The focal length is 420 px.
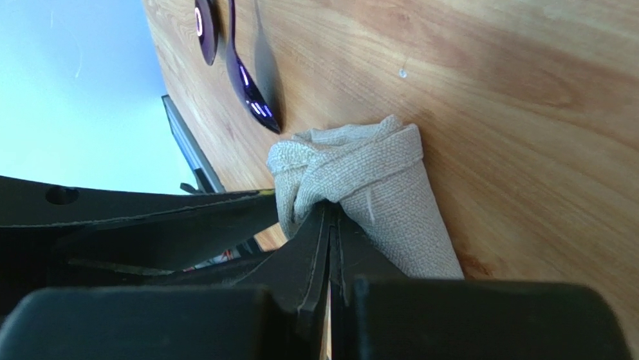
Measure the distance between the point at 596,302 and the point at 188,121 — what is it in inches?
22.23

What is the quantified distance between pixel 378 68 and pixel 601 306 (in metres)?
0.11

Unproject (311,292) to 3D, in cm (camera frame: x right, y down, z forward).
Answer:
(-0.1, 2.0, 7.4)

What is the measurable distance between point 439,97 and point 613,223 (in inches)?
1.96

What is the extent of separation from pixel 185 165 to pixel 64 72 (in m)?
0.26

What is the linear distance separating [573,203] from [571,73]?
2.7cm

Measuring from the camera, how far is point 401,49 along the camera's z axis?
11.6 centimetres

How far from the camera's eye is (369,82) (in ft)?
0.45

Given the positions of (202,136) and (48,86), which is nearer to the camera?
(202,136)

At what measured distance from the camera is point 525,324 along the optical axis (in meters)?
0.03

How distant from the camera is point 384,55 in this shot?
12.4 centimetres

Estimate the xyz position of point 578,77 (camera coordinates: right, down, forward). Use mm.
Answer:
(48, -19, 74)

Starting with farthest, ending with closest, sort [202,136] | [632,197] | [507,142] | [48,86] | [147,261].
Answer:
1. [48,86]
2. [202,136]
3. [147,261]
4. [507,142]
5. [632,197]

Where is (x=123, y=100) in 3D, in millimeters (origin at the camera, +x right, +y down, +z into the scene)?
(-325, -133, 688)

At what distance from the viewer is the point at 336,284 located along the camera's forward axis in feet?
0.26

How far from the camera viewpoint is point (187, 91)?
1.565 ft

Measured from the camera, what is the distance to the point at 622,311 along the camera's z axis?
0.272ft

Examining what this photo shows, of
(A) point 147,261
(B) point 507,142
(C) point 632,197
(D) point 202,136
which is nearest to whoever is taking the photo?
(C) point 632,197

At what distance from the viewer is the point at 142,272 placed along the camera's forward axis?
0.17 metres

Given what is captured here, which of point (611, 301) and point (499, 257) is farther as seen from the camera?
point (499, 257)

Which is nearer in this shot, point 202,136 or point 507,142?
point 507,142

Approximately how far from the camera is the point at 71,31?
0.60 metres

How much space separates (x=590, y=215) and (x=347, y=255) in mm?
51
